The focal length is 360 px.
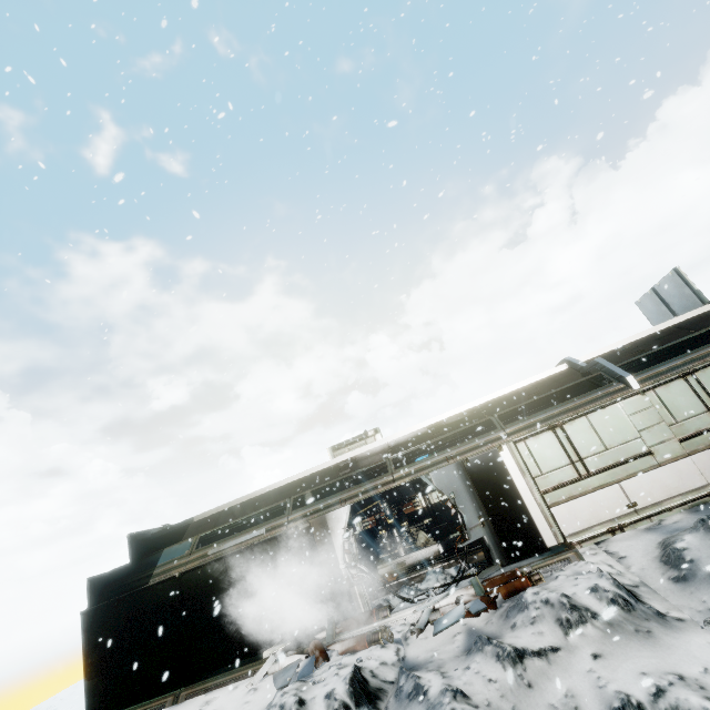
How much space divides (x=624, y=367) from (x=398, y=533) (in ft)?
39.3

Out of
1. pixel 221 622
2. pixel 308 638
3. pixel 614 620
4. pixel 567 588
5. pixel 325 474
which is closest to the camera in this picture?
pixel 614 620

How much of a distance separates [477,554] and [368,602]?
536 centimetres

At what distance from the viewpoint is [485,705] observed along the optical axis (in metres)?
5.03

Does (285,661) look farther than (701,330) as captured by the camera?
No

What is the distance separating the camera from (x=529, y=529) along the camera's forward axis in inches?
366

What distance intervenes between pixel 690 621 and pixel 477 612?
337 centimetres

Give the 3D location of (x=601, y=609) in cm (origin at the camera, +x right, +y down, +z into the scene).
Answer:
(406, 419, 584)

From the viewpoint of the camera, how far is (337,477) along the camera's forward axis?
1279 cm

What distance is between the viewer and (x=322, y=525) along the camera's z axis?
10.1 meters

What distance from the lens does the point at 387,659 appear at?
723 cm

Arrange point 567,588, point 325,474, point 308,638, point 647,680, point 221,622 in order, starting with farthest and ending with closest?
1. point 325,474
2. point 221,622
3. point 308,638
4. point 567,588
5. point 647,680

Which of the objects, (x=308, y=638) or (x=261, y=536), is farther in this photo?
(x=261, y=536)

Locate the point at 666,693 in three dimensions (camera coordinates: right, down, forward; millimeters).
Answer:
(3821, 4162, 4359)

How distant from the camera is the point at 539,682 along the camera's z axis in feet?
16.8

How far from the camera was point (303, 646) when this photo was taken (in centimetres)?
902

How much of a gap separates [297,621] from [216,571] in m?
2.85

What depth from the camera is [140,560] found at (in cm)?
1246

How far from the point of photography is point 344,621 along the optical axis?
356 inches

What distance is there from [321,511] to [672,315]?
18.5 meters

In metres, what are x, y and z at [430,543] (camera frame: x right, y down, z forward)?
(3.39, 8.40, 15.85)

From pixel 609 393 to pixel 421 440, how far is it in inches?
230
